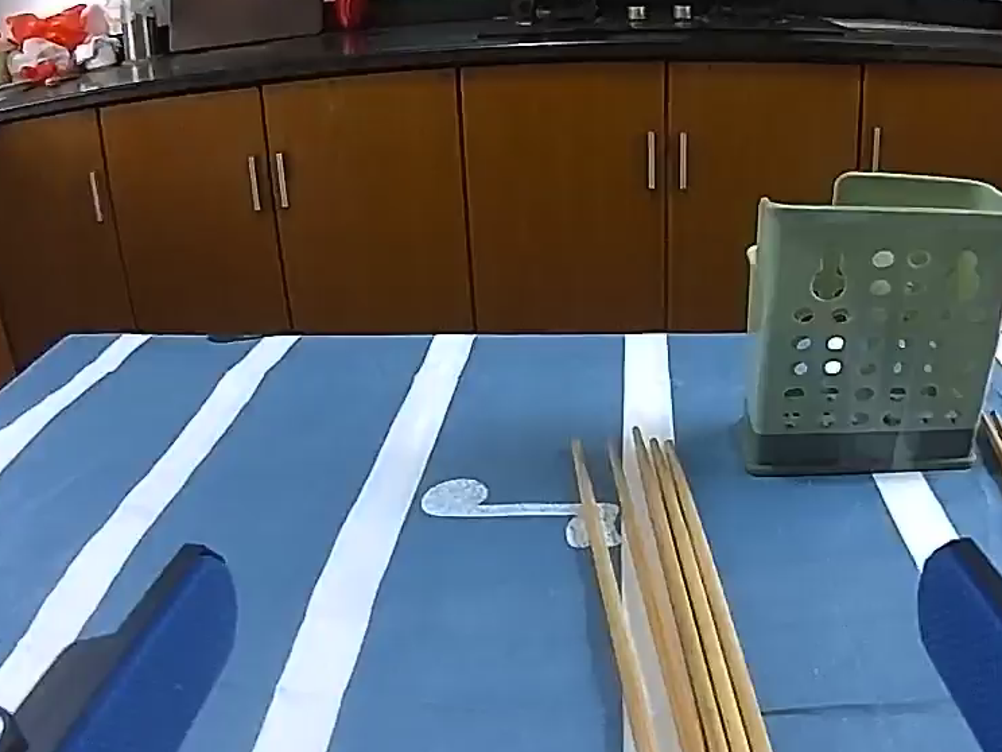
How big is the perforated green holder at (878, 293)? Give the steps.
Real span ≈ 15.6 cm
Opposite edges: (878, 471), (892, 174)
Apparent span = √((892 − 878)² + (471 − 174)²) = 297 px
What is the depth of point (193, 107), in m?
1.445
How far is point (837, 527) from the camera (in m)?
0.372
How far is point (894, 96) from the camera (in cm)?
147.6
